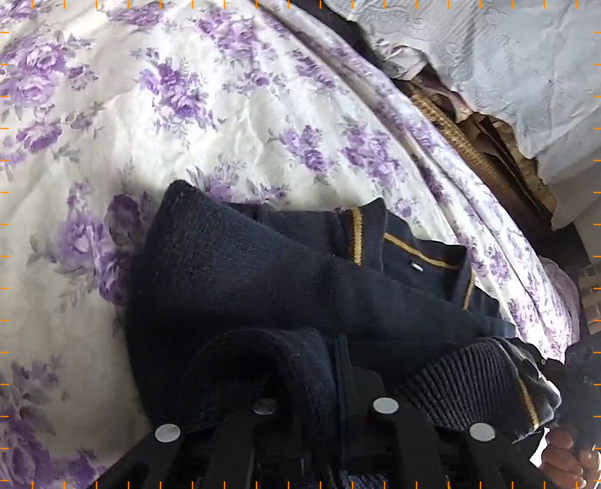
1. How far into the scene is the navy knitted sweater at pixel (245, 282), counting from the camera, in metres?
around 0.117 meters
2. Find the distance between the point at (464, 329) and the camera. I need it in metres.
around 0.185 meters
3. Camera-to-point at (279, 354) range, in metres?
around 0.088 meters
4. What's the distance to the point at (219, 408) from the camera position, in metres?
around 0.091 meters
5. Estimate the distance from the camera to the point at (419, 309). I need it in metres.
around 0.168 meters
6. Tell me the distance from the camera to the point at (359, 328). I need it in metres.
around 0.147 meters
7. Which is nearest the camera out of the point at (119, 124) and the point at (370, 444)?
the point at (370, 444)
